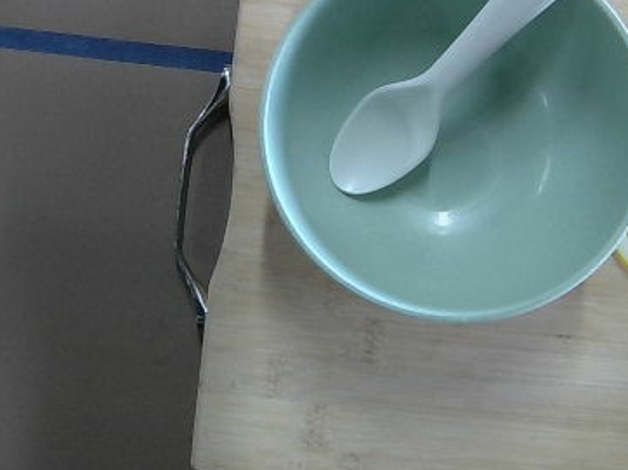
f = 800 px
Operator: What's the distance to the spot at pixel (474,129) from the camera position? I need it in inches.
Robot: 13.0 inches.
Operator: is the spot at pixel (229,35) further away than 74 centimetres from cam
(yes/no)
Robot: No.
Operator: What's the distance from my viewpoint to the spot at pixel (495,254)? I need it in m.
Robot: 0.307 metres.
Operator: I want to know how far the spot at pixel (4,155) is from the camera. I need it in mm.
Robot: 367 millimetres.
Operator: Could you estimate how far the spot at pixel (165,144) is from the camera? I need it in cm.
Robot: 36.6 centimetres.
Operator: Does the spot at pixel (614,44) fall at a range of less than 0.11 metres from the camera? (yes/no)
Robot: No.
